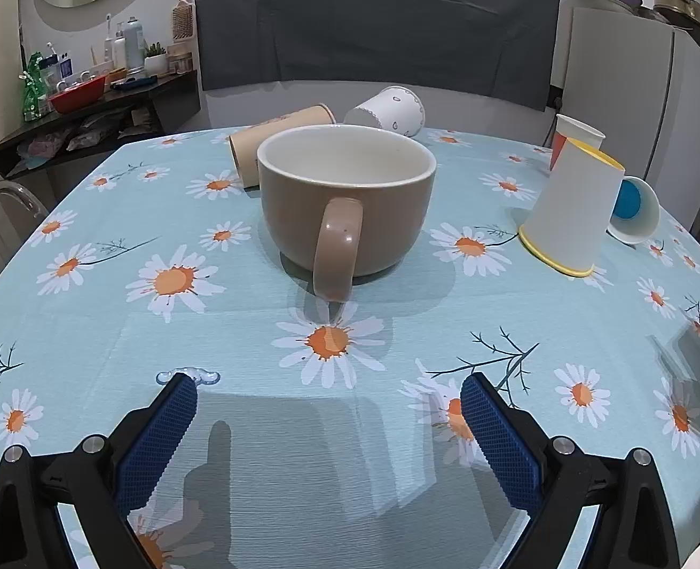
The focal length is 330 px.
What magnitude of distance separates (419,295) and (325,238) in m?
0.083

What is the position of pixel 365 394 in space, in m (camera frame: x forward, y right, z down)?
(0.139, 0.007, 0.048)

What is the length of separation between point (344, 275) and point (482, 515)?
0.375 ft

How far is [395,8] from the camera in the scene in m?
0.692

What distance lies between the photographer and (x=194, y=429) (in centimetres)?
11.8

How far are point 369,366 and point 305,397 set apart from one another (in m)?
0.034

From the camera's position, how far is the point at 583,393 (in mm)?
141

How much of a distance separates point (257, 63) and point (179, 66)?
0.751ft

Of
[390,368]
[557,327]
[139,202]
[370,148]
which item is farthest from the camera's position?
[139,202]

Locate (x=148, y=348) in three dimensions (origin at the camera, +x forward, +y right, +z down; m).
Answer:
(0.144, -0.102, 0.033)

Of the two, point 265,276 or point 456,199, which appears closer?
point 265,276

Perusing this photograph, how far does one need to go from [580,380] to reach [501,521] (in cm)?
9.5

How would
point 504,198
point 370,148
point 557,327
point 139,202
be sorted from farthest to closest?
point 504,198 > point 139,202 > point 370,148 > point 557,327

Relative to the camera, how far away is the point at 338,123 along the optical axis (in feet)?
3.046

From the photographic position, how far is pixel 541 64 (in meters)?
0.811

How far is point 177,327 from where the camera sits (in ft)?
0.514

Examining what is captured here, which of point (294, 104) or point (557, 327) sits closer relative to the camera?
point (557, 327)

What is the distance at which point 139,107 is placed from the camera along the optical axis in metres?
0.611

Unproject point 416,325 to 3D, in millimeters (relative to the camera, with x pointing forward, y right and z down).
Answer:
(171, 35, 21)

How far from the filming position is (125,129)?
0.646 metres

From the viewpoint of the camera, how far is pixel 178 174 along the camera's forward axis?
0.992ft

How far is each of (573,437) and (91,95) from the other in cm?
102.7

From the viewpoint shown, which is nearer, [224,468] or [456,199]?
[224,468]
